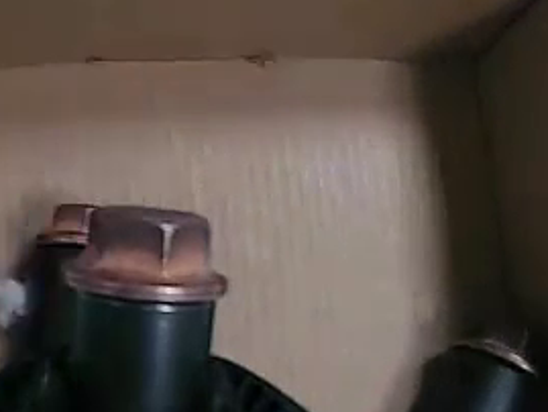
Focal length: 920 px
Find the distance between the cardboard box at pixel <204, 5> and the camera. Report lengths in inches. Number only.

7.6

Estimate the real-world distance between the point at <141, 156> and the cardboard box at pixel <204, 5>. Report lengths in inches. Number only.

1.5

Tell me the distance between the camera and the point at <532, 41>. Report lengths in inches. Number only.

8.5

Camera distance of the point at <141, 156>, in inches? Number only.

8.2

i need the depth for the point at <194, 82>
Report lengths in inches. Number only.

8.5

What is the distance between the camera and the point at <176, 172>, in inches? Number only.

8.3

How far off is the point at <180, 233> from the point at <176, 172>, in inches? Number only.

3.6

